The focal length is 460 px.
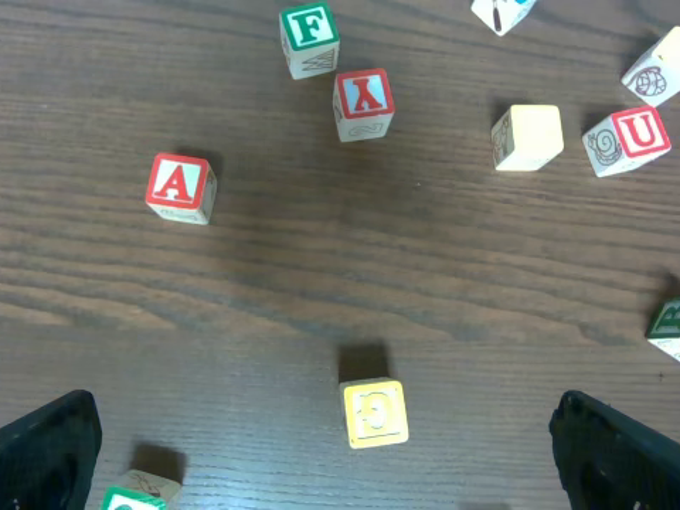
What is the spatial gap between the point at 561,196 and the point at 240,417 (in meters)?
0.241

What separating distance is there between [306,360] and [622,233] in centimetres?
21.6

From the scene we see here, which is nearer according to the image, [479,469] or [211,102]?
[479,469]

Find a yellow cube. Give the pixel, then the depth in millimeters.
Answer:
[374, 412], 234 millimeters

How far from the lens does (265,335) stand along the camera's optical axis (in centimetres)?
26.6

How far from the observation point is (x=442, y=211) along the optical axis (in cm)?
29.1

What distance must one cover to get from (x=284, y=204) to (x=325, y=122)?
0.062 m

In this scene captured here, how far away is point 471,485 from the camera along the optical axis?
25.9 cm

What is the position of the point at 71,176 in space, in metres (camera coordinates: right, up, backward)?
(-0.166, 0.048, -0.276)

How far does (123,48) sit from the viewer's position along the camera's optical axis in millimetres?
297

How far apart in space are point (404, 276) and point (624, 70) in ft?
0.712

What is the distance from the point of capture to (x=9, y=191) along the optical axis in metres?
0.271

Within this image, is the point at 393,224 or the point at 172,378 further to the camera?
the point at 393,224

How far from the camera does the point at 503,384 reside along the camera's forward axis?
27.3 centimetres

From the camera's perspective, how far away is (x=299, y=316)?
270mm

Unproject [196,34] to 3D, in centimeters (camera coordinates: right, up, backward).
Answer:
(-9.7, 14.8, -30.4)

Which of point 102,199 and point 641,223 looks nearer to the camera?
point 102,199

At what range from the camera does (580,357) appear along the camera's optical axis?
0.280 metres
